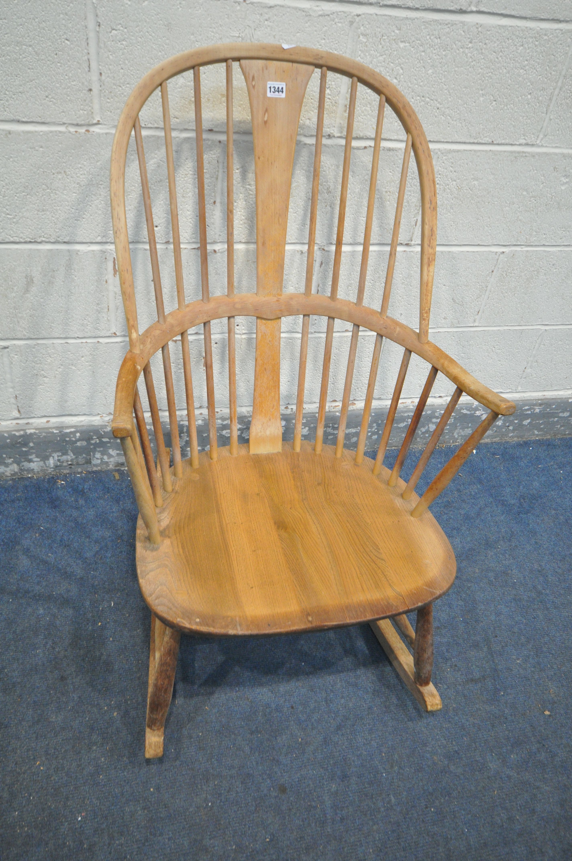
From the camera, how far is the chair leg seen at (160, 684) (inches)? Use a full sentence. -> The range from the camera to the chair leg seen at (160, 684) is 39.0 inches.
Can you measure the central wooden splat seen at (271, 222) to the chair leg seen at (160, 684) (inches)? Use a full sentence. -> In the real scene, the central wooden splat seen at (271, 222) and the chair leg seen at (160, 684) are separated by 30.2 inches, point to point.
camera to the elm chair seat seen at (289, 546) distance pls
Answer in inches. Use a full sentence. -> From the viewpoint of this photo, the elm chair seat seen at (289, 546) is 37.7 inches away.
How long would a straight line from the wooden spindle seen at (230, 252) to the elm chair seat seen at (289, 546) be (inches)? Use a full sentence. -> The elm chair seat seen at (289, 546) lies at a distance from the wooden spindle seen at (230, 252) of about 19.1 inches.
